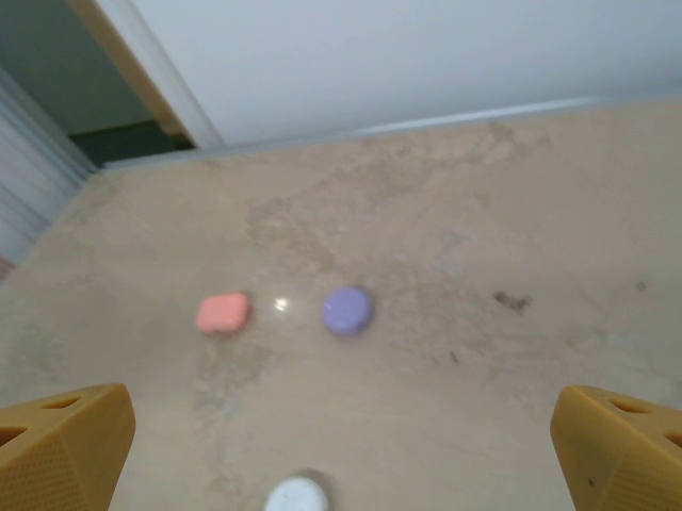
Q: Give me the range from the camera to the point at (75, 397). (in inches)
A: It's roughly 3.3 in from the lens.
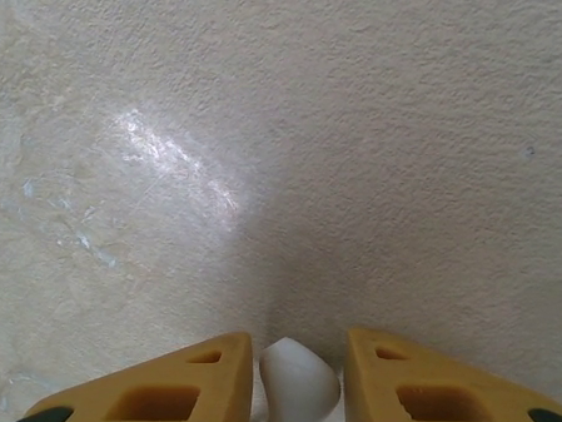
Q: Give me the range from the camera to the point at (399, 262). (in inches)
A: It's roughly 3.4 in from the lens.
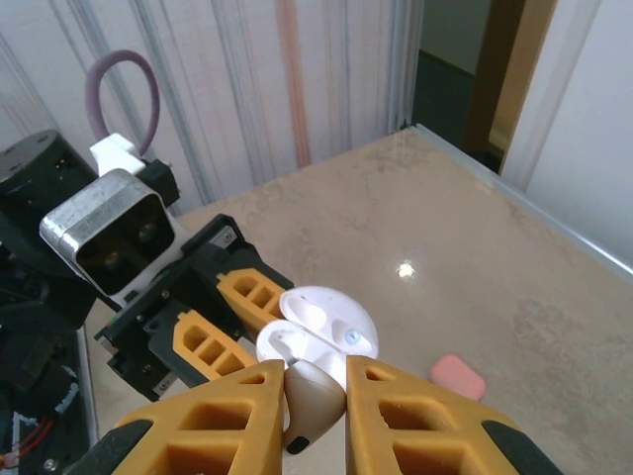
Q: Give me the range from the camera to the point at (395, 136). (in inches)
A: It's roughly 33.6 in from the lens.
